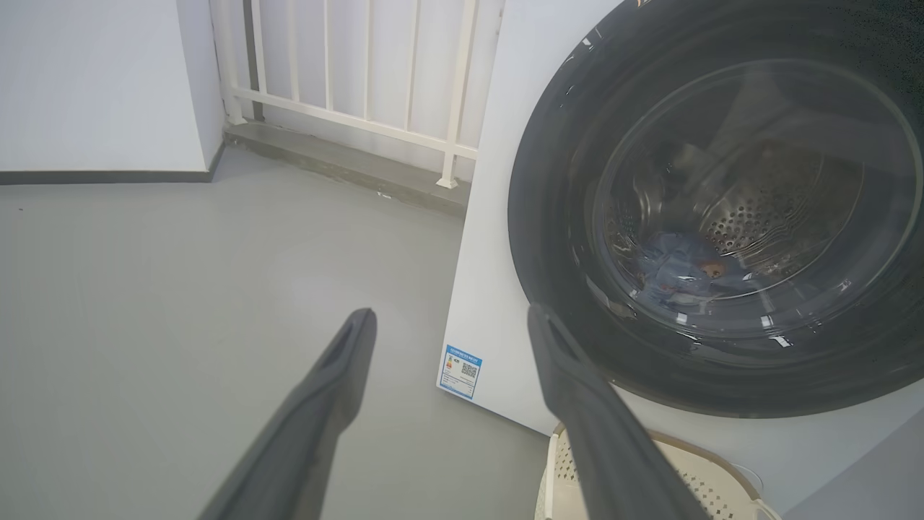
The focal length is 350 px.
**What does the blue label sticker measure across?**
approximately 6 cm

**what depth is the white railing at**
approximately 126 cm

**Which of these is closer to the viewer: the blue label sticker or the light blue printed clothes?**
the light blue printed clothes

